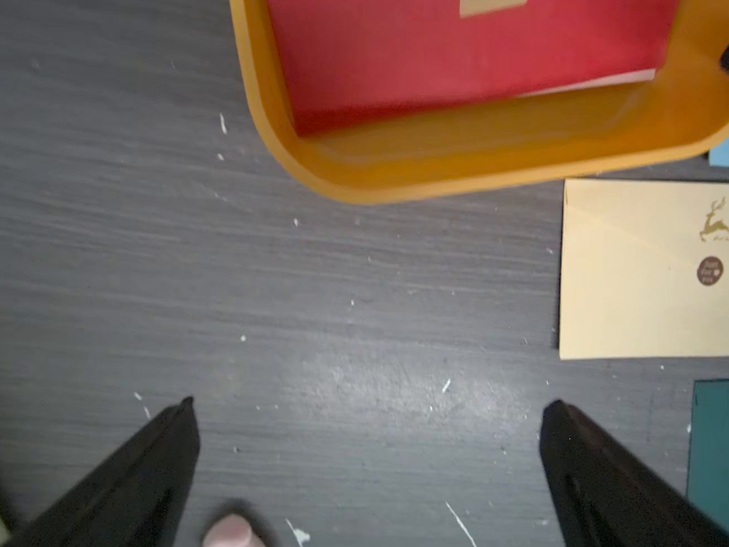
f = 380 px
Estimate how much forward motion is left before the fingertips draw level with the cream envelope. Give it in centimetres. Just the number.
15

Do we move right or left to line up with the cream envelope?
right

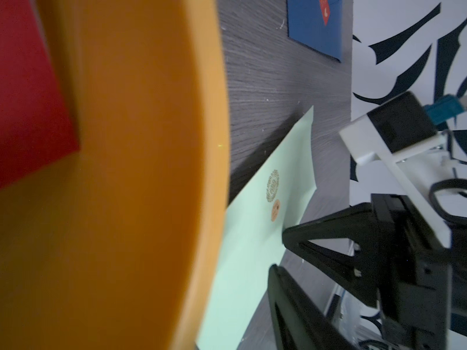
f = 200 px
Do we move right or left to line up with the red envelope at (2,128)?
left

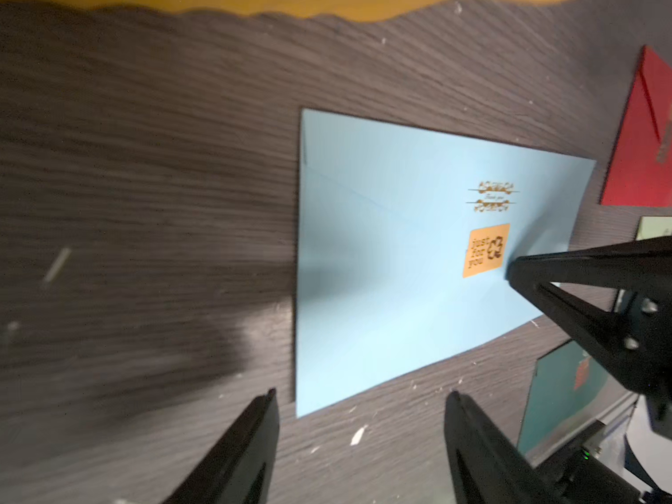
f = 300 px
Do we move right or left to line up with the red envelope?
right

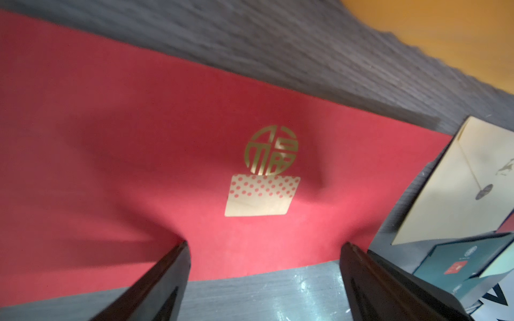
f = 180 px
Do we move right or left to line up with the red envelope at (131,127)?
left

